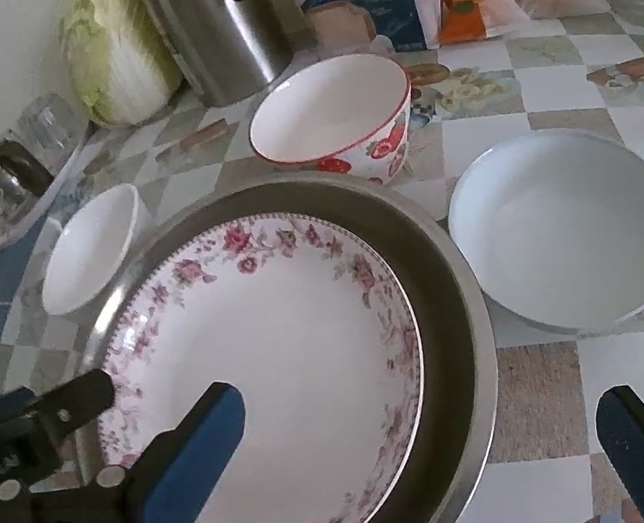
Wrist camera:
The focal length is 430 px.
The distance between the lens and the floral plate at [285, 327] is 0.223 meters.
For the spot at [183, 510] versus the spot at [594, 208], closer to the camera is the spot at [183, 510].
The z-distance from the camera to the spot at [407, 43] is 0.374 meters.
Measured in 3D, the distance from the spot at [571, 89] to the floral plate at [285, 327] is 0.285 meters.
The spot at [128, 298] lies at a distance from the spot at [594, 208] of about 0.274 meters.
